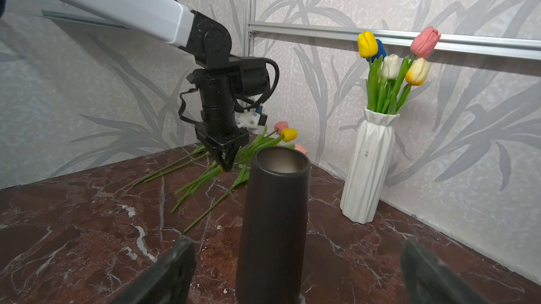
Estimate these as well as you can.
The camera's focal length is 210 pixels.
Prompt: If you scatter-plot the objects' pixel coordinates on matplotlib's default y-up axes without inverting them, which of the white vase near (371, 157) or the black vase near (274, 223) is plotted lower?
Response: the white vase

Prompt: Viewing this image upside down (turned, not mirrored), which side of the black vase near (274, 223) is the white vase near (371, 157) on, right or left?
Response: left

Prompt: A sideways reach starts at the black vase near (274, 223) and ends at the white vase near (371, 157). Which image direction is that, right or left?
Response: right

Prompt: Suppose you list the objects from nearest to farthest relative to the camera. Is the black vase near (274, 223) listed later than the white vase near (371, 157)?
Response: no

